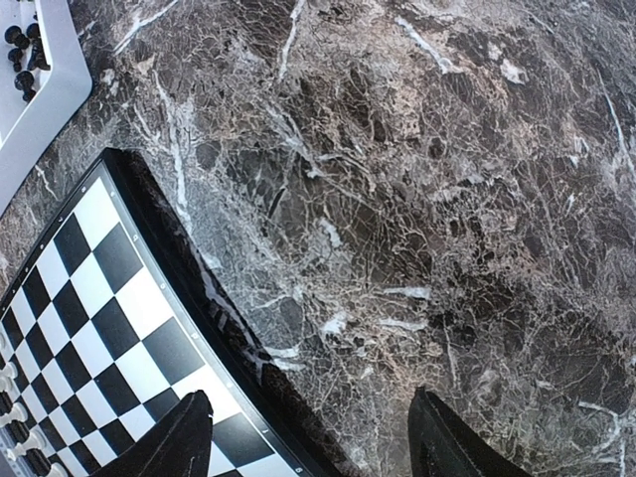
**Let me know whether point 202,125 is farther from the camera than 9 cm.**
Yes.

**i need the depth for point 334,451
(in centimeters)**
17.3

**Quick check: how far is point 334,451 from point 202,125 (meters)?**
0.203

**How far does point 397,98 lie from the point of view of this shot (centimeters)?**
15.8

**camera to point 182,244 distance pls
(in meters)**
0.185

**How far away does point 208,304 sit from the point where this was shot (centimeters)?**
18.3

